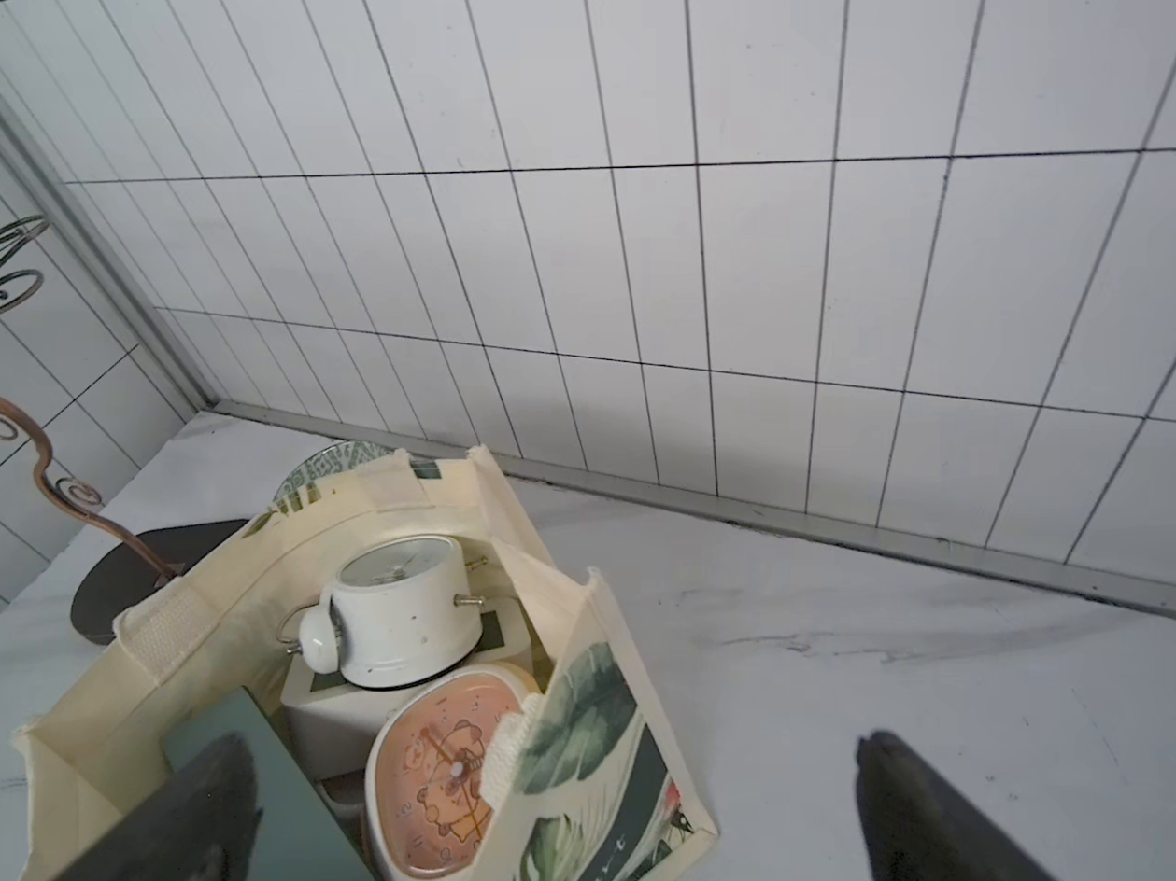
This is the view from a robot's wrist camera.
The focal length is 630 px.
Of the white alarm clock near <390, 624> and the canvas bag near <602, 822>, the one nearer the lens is the canvas bag.
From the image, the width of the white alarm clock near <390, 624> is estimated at 9.3 cm.
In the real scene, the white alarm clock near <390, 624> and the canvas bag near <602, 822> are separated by 13.6 cm, point to point.
